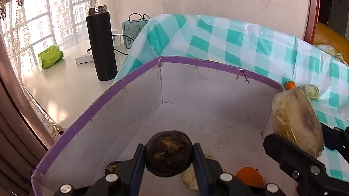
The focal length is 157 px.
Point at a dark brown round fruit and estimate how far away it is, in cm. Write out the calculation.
Pixel: (169, 156)
Endpoints: (146, 154), (192, 153)
Size in the image = sqrt((192 - 146)^2 + (154 - 153)^2) = 46 px
Real size: about 3.3 cm
Distance from the camera = focal length * real size / size in the image = 157 * 3.3 / 46 = 11.3 cm
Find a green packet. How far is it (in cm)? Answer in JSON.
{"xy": [50, 57], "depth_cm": 56.4}
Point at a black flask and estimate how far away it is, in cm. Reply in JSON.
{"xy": [102, 44], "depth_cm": 36.4}
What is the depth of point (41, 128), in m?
0.513
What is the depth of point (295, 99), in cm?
9.4
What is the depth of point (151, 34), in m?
0.312
